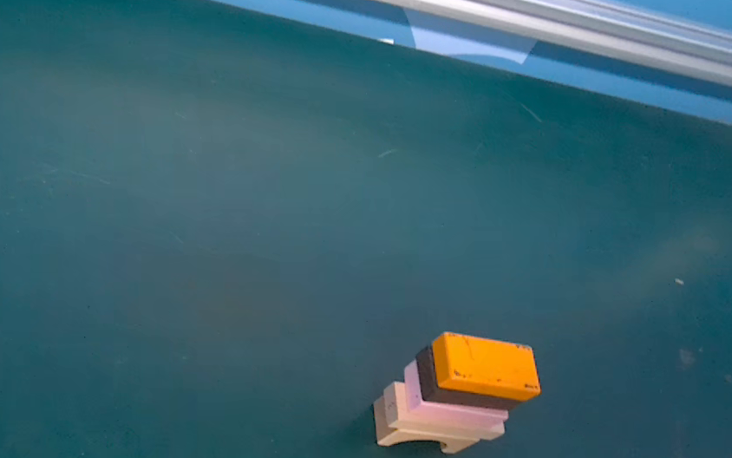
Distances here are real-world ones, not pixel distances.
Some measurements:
From the point at (265, 330), how far is the point at (114, 101)? A rough figure will do.
8 inches
What's nearer the camera in this picture, the point at (464, 160) or the point at (613, 129)?
the point at (464, 160)
Taking 40 inches as the threshold, is the point at (154, 173) beyond it from the camera?
no
